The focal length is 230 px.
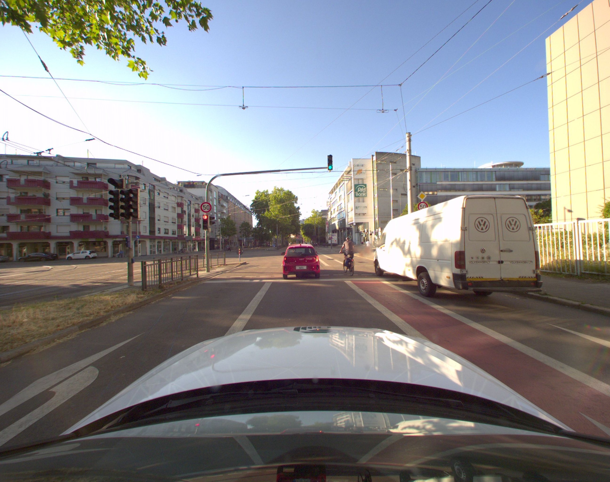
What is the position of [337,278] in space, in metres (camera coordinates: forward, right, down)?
(9.57, 1.18, 1.62)

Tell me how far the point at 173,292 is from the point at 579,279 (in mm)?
13443

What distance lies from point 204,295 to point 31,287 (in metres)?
9.31

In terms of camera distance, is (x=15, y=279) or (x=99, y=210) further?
(x=99, y=210)

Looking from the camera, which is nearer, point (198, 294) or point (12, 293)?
point (198, 294)

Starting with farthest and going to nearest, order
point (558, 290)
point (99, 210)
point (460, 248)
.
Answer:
1. point (99, 210)
2. point (558, 290)
3. point (460, 248)

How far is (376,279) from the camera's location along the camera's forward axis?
9402 millimetres

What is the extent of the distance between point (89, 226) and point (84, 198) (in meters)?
4.86

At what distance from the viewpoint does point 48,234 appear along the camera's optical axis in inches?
1488

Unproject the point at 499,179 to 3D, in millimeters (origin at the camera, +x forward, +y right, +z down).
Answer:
(65174, 54172, -17044)

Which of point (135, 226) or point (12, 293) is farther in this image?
point (135, 226)

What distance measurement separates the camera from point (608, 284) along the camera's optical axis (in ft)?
22.3

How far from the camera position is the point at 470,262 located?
4982mm

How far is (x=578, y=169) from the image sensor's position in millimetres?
21465

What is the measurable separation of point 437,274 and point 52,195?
5762cm

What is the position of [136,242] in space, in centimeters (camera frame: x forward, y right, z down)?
(4531, -3430, 59)

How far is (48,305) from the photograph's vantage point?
17.8 ft

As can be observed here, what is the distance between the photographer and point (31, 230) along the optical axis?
126ft

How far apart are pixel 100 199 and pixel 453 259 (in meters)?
51.7

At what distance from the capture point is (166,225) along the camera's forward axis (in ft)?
172

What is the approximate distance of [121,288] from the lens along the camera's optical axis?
26.7ft

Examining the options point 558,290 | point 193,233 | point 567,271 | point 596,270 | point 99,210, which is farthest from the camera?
point 193,233

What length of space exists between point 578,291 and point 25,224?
62.9 m
